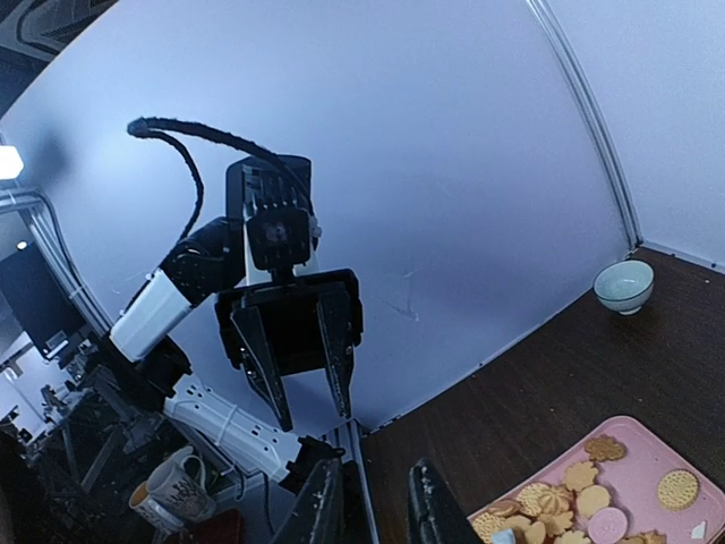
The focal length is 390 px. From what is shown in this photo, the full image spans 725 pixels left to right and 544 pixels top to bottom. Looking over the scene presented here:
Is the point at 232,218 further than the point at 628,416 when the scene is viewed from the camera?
No

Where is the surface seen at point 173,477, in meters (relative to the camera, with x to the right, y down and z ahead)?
(-0.392, 0.420, 0.629)

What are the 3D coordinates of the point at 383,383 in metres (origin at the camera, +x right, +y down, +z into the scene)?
(0.030, 0.222, 0.725)

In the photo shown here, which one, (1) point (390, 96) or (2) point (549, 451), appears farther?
(1) point (390, 96)

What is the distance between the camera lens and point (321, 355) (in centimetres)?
26.9

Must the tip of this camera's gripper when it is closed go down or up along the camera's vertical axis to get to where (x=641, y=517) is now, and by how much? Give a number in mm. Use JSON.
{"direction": "down", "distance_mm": 213}

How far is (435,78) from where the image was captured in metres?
0.590

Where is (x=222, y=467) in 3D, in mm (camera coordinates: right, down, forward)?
(-315, 429, 717)

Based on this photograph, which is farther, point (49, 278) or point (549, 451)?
point (49, 278)

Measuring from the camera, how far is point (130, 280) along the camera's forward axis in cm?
60.5

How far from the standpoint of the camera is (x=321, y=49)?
55.1 centimetres

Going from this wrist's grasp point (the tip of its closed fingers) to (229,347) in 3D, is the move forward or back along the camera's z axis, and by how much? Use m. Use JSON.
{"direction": "forward", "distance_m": 0.162}

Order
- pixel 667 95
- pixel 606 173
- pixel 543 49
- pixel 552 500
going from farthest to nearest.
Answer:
1. pixel 606 173
2. pixel 543 49
3. pixel 667 95
4. pixel 552 500

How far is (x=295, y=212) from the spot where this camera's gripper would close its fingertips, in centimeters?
14.2

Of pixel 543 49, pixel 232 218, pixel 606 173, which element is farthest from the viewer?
pixel 606 173

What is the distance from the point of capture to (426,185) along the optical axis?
63.7cm

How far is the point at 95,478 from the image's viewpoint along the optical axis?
2436 mm

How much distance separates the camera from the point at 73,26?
4.807ft

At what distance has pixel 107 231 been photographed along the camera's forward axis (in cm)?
57.6

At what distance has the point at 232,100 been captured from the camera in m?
0.554

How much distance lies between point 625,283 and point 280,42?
0.714 metres

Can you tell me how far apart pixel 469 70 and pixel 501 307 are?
0.445 meters

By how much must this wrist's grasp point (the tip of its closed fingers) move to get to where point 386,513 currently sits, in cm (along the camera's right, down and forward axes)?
(2.6, 30.9, 40.1)

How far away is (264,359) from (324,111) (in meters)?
0.478

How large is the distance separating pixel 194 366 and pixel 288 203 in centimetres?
57.1

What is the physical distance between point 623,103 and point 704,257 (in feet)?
1.059

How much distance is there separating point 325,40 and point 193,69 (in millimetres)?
223
